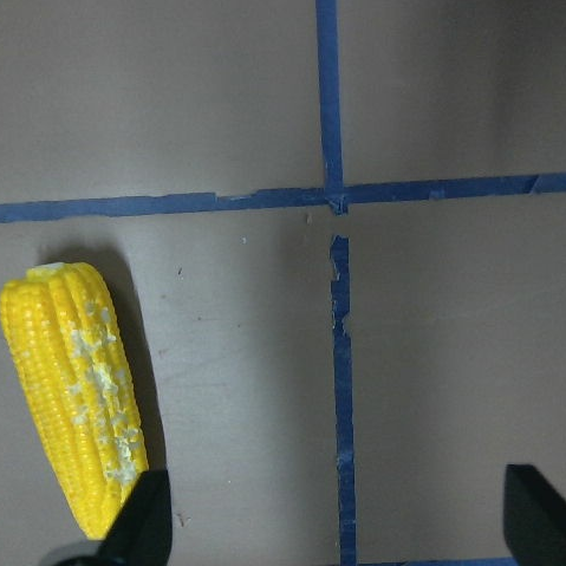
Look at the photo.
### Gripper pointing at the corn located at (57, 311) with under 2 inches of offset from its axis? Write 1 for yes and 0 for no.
0

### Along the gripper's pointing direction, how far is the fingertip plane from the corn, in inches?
About 3.9 inches.

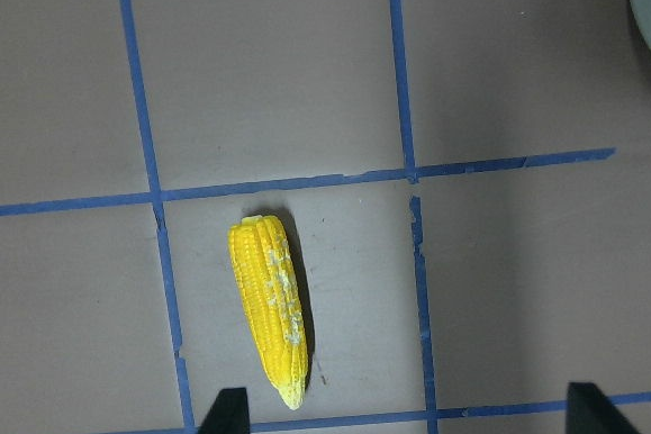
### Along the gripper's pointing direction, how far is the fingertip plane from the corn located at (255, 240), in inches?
About 11.1 inches.

